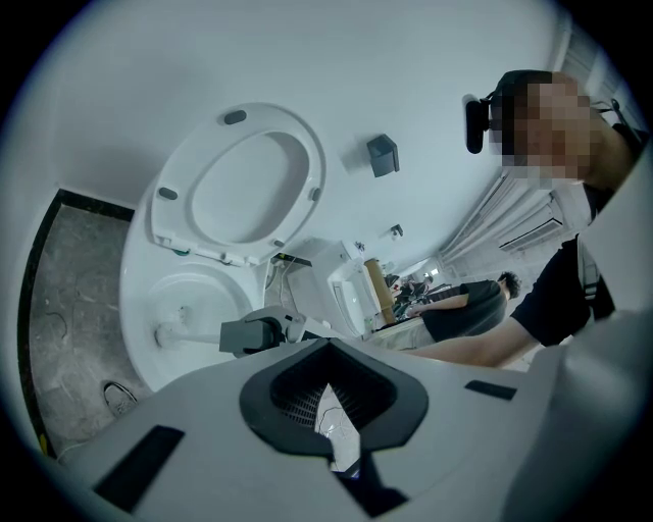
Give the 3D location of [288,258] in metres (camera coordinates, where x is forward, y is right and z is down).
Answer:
(1.461, -0.364, 0.002)

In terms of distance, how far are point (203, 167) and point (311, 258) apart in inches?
44.16

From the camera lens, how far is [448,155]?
84.0 cm

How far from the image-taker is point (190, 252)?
32.2 cm

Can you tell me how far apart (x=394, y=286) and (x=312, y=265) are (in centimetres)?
224.6

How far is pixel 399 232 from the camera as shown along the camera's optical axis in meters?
1.82

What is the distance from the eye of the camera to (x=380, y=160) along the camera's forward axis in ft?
2.08

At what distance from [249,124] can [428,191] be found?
153.6 centimetres

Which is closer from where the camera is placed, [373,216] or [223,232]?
[223,232]

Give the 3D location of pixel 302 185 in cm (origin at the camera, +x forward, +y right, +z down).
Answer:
(36.8, -5.9, -18.7)

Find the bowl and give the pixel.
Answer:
(138, 297)

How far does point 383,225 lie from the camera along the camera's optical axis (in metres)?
1.57

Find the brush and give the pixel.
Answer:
[171,333]

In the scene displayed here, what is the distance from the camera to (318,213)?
3.390 ft

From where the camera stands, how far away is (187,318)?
433 mm

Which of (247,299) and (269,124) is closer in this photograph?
(269,124)

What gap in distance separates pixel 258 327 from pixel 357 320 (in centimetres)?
121.9

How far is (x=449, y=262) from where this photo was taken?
192.72 inches

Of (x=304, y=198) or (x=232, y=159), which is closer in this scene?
(x=232, y=159)
